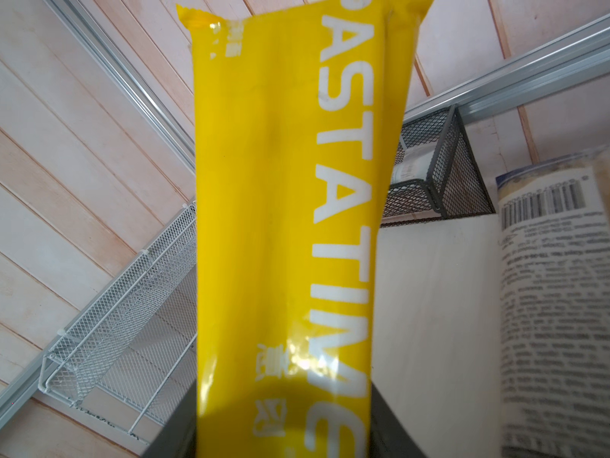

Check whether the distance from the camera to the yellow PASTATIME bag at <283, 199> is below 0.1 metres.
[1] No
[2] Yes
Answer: [2] Yes
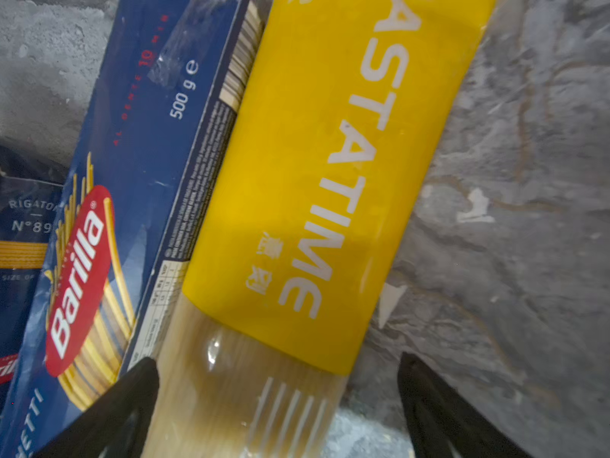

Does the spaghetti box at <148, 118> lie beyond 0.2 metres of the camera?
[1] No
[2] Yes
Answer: [1] No
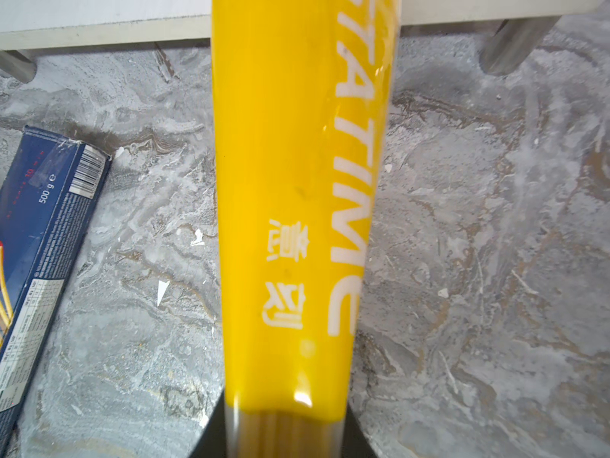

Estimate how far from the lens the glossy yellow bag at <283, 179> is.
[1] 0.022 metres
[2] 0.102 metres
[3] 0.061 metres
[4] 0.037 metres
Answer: [3] 0.061 metres
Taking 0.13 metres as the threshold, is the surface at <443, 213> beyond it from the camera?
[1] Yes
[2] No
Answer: [1] Yes
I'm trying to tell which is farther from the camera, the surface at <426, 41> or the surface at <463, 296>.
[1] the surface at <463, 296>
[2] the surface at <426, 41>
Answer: [2] the surface at <426, 41>
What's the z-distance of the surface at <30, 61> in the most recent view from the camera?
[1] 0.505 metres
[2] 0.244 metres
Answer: [2] 0.244 metres
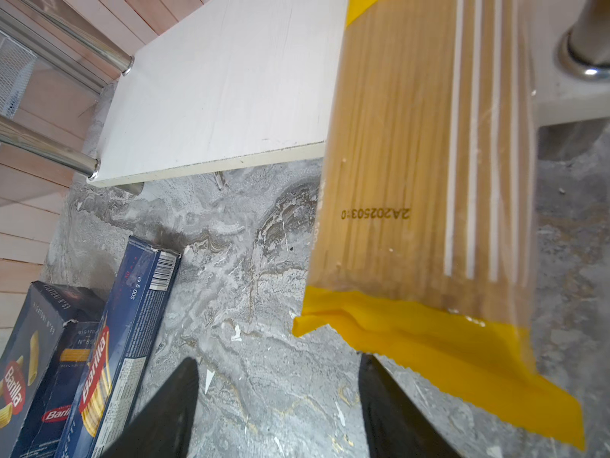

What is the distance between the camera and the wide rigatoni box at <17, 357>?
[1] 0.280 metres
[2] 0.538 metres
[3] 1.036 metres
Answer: [1] 0.280 metres
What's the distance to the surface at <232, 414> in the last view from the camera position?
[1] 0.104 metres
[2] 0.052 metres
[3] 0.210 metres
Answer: [3] 0.210 metres
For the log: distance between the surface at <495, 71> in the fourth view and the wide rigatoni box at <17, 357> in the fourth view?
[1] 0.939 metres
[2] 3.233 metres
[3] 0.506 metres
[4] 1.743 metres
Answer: [3] 0.506 metres
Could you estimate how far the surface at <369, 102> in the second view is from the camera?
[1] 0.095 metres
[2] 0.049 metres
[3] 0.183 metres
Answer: [1] 0.095 metres
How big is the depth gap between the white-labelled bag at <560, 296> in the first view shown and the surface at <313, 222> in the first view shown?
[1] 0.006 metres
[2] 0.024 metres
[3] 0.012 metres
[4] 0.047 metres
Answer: [4] 0.047 metres
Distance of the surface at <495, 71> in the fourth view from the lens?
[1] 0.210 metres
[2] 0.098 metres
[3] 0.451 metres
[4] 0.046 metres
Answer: [2] 0.098 metres
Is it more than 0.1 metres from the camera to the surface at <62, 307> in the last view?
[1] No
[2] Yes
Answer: [2] Yes
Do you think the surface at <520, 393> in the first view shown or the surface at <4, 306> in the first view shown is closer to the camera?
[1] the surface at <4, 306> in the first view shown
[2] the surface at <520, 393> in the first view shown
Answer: [2] the surface at <520, 393> in the first view shown
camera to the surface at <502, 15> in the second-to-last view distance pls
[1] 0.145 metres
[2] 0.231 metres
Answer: [1] 0.145 metres
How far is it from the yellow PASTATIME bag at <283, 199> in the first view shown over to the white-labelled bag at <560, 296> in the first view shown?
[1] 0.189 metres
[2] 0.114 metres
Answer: [2] 0.114 metres
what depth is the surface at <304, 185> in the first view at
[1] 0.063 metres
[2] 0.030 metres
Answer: [1] 0.063 metres
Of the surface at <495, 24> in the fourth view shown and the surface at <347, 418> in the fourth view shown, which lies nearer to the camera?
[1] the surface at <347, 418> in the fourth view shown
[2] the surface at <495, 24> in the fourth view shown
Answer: [2] the surface at <495, 24> in the fourth view shown
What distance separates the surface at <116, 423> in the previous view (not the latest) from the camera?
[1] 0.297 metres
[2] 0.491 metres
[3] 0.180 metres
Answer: [3] 0.180 metres
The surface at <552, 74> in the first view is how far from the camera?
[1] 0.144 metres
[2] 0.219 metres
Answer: [2] 0.219 metres
